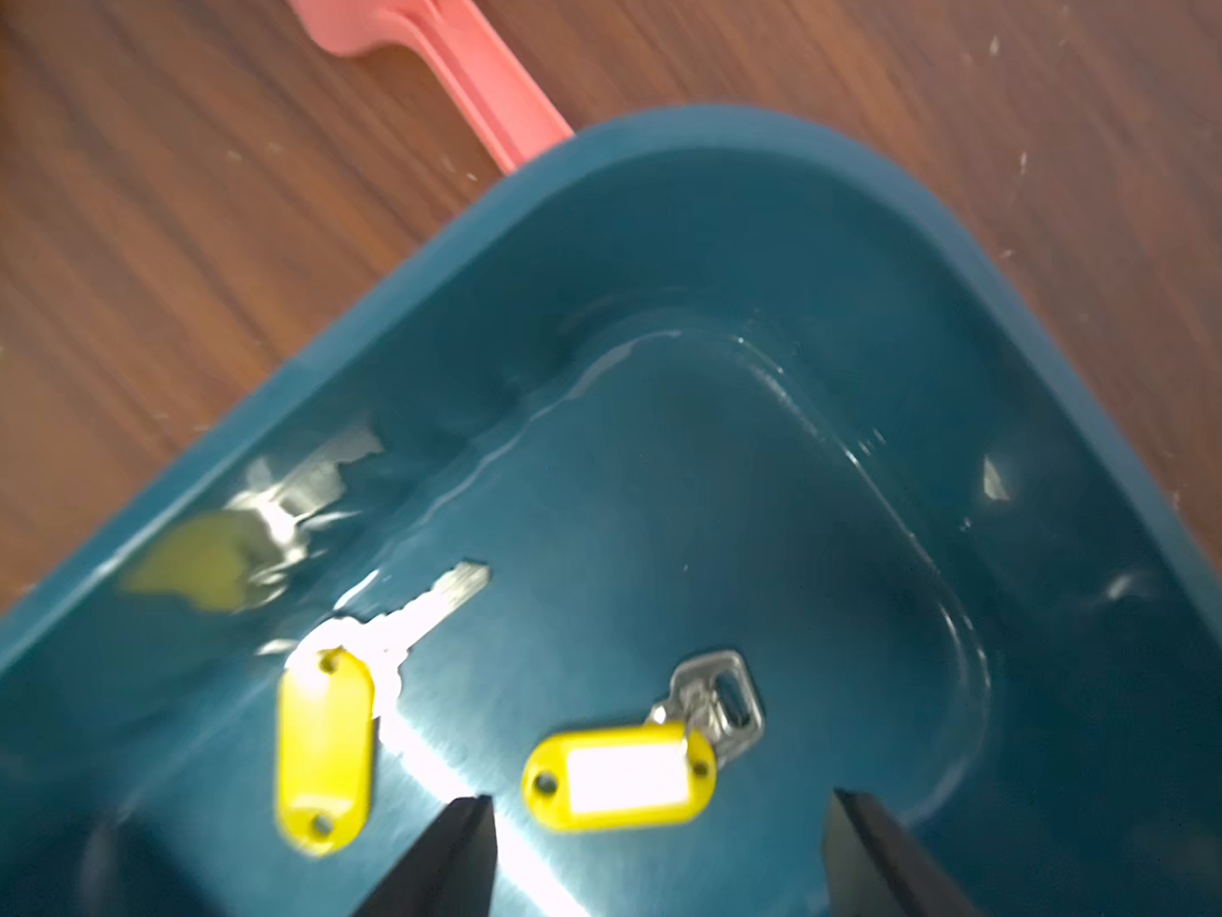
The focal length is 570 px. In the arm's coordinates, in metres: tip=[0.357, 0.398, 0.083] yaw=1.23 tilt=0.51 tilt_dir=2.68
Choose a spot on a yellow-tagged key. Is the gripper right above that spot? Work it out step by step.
Yellow-tagged key: at (615, 775)
Going straight down, the gripper lands at: (630, 720)
Offset right in the image ≈ -0.004 m
Offset up in the image ≈ -0.012 m
Image right, in the arm's axes = (cos(yaw), sin(yaw)) = (cos(1.23), sin(1.23)) = (0.334, 0.942)
Image up, in the arm's axes = (-sin(yaw), cos(yaw)) = (-0.942, 0.334)
Move = offset right × image right + offset up × image up = -0.004 × (0.334, 0.942) + (-0.012) × (-0.942, 0.334) = (0.010, -0.008) m
Goal = tip + move = (0.357, 0.398) + (0.010, -0.008) = (0.367, 0.390) m
Distance to move = √(0.010² + (-0.008)²) = 0.013 m
Lined up (within 0.02 m)? 0.013 < 0.02, so yes
